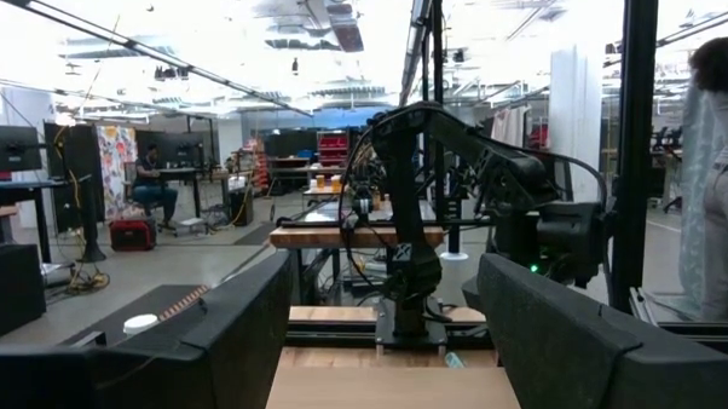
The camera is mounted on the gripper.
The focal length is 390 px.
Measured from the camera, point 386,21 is 4.525 meters away.
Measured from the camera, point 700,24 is 3.897 meters away.
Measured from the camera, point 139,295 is 3.272 meters away.
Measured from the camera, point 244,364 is 0.070 meters away.
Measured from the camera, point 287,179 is 5.677 meters away.
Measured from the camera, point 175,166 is 5.440 meters away.
